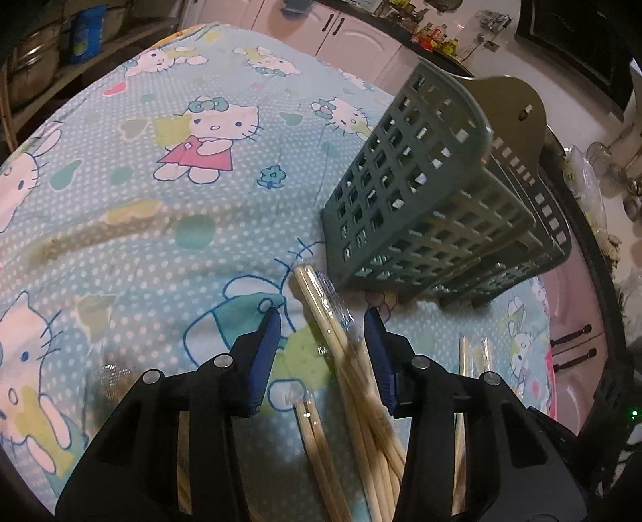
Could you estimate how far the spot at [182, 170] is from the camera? 0.134 m.
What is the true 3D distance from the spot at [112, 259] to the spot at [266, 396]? 0.101 m.
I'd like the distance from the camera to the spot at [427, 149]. 0.084 m.
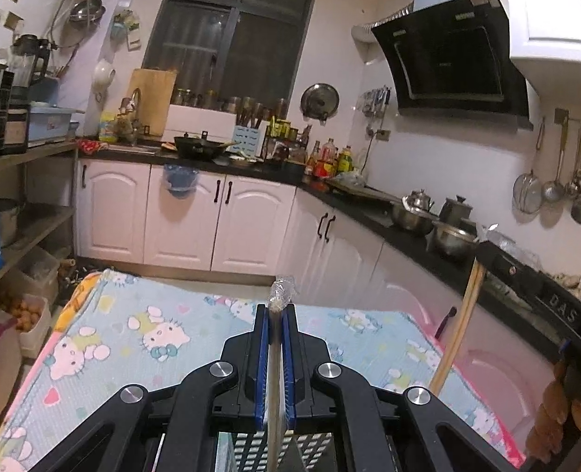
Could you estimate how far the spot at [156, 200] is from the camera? 1.404 m.
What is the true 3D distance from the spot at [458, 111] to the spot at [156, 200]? 1.614 m.
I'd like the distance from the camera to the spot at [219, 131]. 1.894 m.
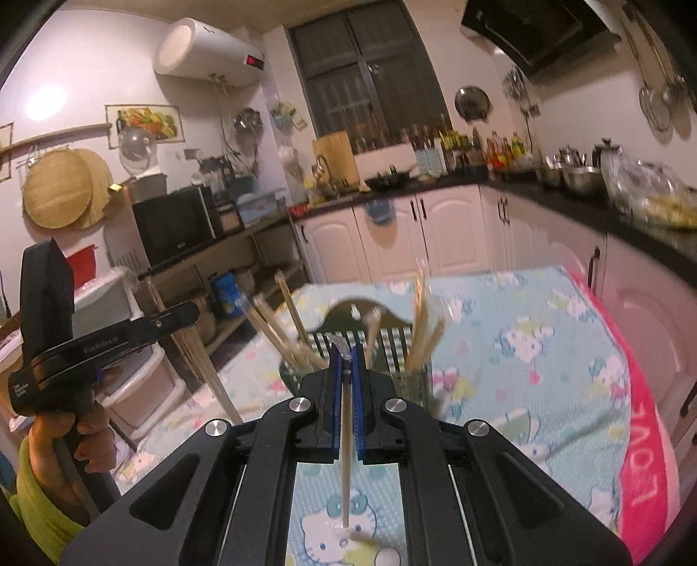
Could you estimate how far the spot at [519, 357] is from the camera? 0.343 m.
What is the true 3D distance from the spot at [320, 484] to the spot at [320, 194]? 2.106 m.
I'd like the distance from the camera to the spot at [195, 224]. 1.016 m.
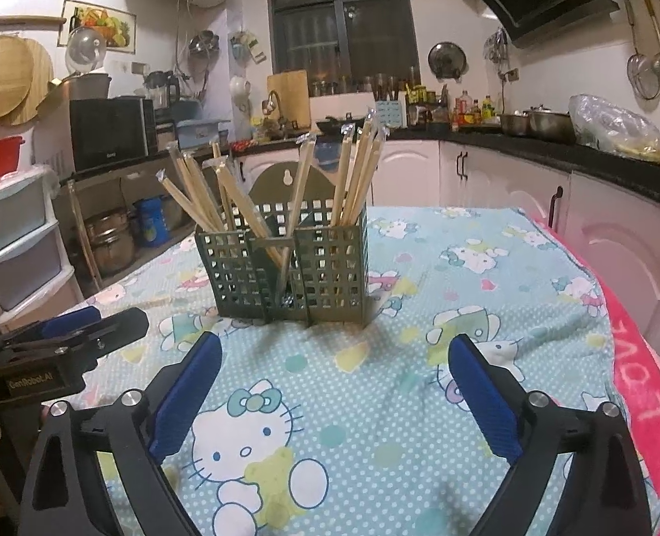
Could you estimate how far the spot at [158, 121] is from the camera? 1.032 m.
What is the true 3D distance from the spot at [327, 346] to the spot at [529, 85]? 1.807 m.
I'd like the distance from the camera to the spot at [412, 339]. 0.266 m.
